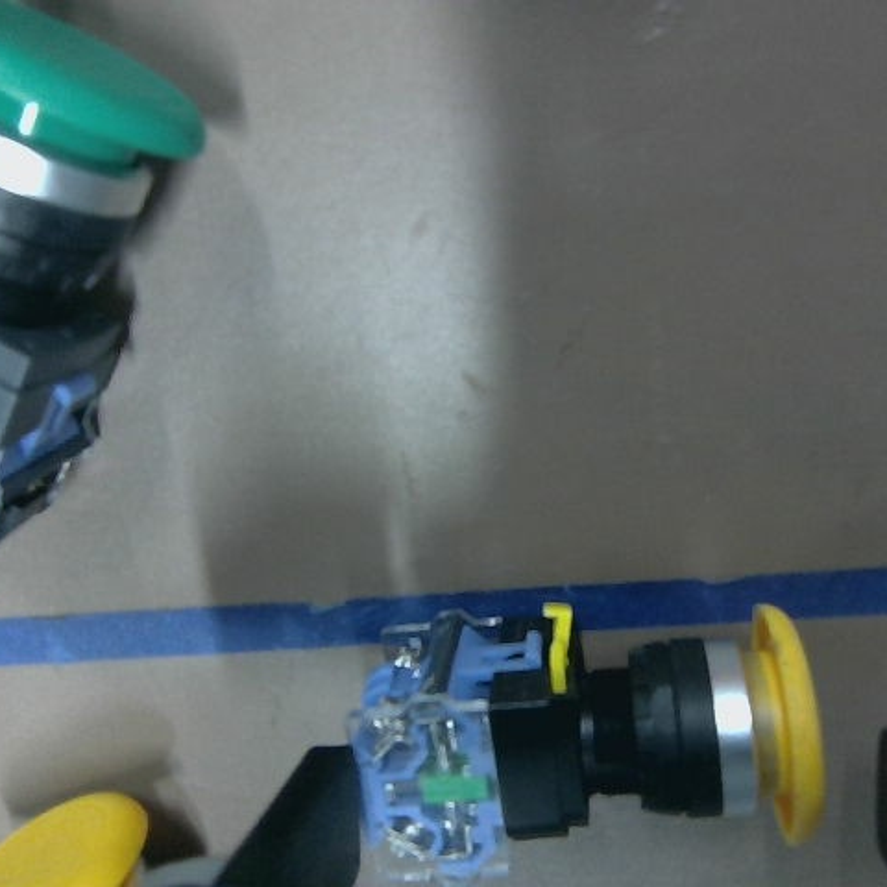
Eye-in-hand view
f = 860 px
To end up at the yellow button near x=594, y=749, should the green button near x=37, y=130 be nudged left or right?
right

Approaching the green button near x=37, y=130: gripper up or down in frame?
up

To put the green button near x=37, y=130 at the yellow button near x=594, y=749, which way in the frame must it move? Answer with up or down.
down

